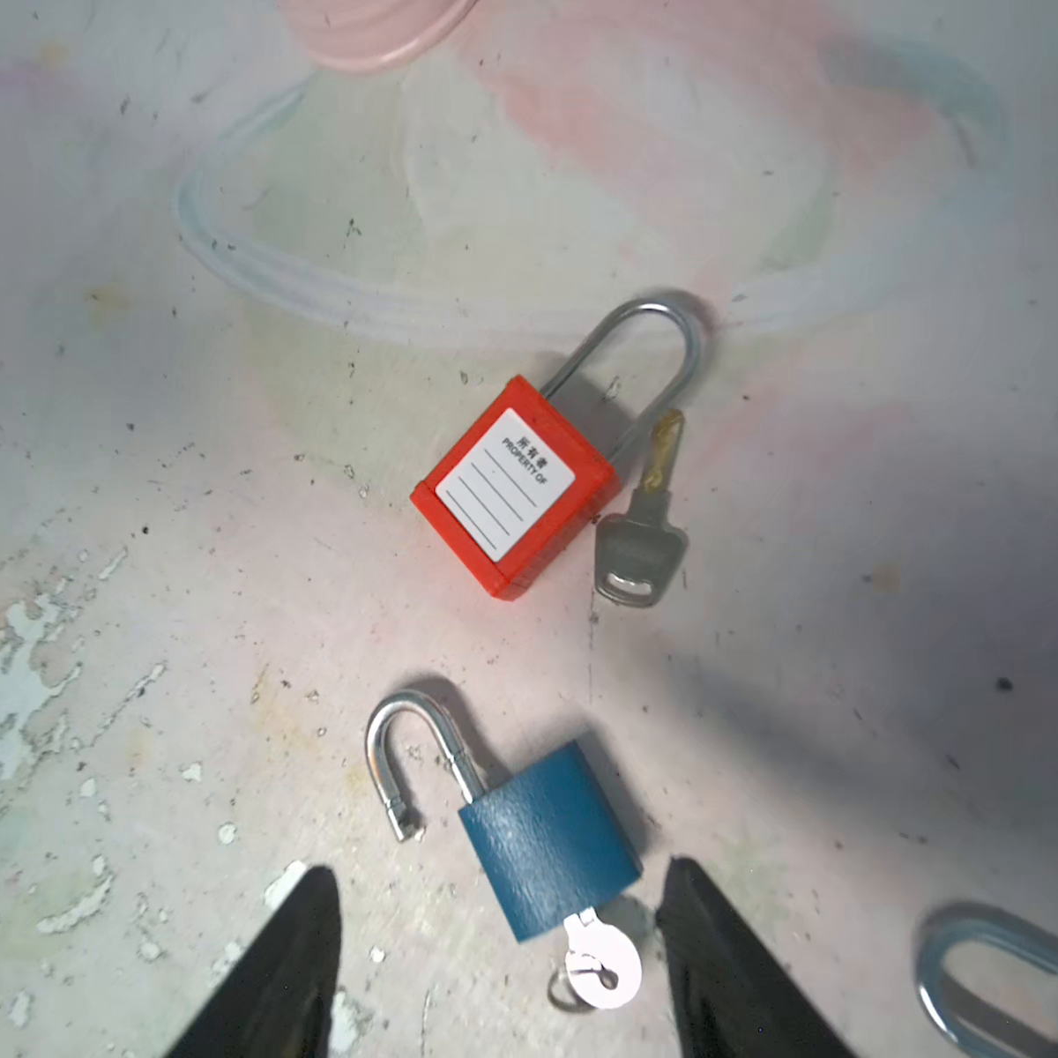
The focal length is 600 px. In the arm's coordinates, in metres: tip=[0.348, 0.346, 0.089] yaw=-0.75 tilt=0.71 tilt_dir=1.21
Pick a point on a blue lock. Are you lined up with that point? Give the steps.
Blue lock: pixel (547, 843)
Where the gripper would land if it went straight down: (562, 808)
Gap right in the picture: about -0.005 m
Gap up in the picture: about -0.008 m
Picture right, in the arm's axes = (cos(yaw), sin(yaw)) = (cos(-0.75), sin(-0.75)) = (0.732, -0.682)
Picture up, in the arm's axes = (-sin(yaw), cos(yaw)) = (0.682, 0.732)
Move = gap right * picture right + gap up * picture up = -0.005 * (0.732, -0.682) + (-0.008) * (0.682, 0.732) = (-0.009, -0.002) m
Target = tip + move = (0.348, 0.346) + (-0.009, -0.002) = (0.339, 0.344) m
Distance to move = sqrt((-0.009)^2 + (-0.002)^2) = 0.009 m
Lined up (within 0.02 m)? 0.009 < 0.02, so yes
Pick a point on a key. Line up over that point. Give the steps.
Key: pixel (598, 966)
Where the gripper would land if it went straight down: (562, 808)
Gap right in the picture: about 0.006 m
Gap up in the picture: about -0.038 m
Picture right, in the arm's axes = (cos(yaw), sin(yaw)) = (cos(-0.75), sin(-0.75)) = (0.732, -0.682)
Picture up, in the arm's axes = (-sin(yaw), cos(yaw)) = (0.682, 0.732)
Move = gap right * picture right + gap up * picture up = 0.006 * (0.732, -0.682) + (-0.038) * (0.682, 0.732) = (-0.022, -0.032) m
Target = tip + move = (0.348, 0.346) + (-0.022, -0.032) = (0.326, 0.314) m
Distance to move = sqrt((-0.022)^2 + (-0.032)^2) = 0.039 m
Lined up before the move (within 0.02 m)? 0.039 >= 0.02, so no
